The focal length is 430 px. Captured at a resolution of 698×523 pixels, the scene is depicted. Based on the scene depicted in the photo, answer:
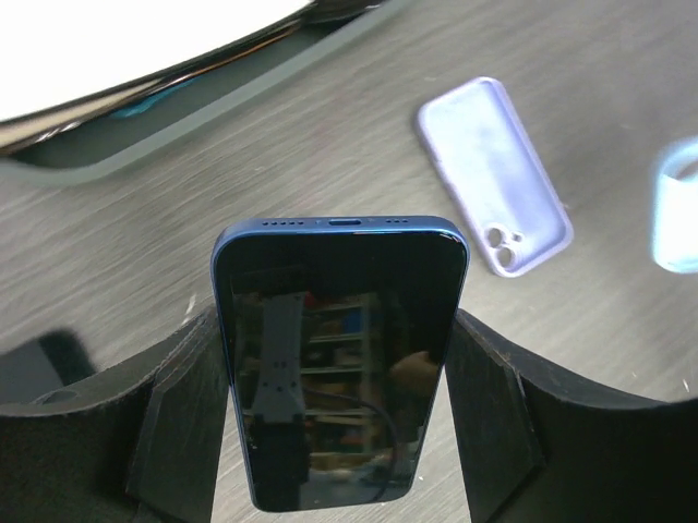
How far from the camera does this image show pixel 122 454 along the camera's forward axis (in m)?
0.068

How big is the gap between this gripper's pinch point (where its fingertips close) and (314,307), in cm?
2.8

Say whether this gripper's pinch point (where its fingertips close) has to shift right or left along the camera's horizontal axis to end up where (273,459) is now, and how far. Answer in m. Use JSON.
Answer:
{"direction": "left", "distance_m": 0.025}

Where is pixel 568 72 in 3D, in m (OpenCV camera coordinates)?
(0.187, -0.164, 0.363)

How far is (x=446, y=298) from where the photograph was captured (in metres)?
0.126

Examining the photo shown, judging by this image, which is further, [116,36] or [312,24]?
[312,24]

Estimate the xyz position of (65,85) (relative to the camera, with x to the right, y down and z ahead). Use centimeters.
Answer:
(-15.1, -9.5, 22.5)

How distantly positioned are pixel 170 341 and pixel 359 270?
0.170ft

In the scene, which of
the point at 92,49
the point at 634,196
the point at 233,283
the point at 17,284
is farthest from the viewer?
the point at 634,196

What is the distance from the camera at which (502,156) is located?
343 mm

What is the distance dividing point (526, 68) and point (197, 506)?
38.4 cm

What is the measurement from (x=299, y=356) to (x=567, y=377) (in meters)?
0.076

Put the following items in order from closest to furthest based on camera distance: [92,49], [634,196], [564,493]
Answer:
1. [564,493]
2. [92,49]
3. [634,196]

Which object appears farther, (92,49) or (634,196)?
(634,196)

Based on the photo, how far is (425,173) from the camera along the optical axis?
335 mm

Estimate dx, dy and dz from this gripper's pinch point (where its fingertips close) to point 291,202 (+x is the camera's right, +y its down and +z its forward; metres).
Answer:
(-0.040, -0.064, 0.166)

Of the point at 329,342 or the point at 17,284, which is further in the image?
the point at 17,284

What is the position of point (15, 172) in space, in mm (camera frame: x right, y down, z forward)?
(-180, -49, 228)

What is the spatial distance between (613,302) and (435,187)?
0.184m

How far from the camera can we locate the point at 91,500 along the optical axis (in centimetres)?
6.4

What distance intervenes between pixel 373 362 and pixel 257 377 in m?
0.037

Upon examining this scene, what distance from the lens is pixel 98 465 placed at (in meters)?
0.062

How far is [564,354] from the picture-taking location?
35.0 centimetres

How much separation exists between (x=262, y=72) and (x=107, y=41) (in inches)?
4.19

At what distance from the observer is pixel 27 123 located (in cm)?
22.2

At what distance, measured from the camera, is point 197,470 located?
104 mm

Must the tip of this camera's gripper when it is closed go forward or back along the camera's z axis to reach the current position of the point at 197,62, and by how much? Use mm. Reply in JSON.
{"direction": "forward", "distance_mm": 102}
